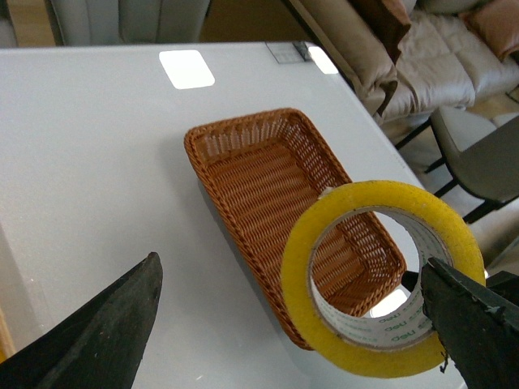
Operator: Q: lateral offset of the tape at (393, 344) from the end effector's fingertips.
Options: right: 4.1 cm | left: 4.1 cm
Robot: right: 4.1 cm
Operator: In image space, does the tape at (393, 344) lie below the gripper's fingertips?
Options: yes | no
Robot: yes
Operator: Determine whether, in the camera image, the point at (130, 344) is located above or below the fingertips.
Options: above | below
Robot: below
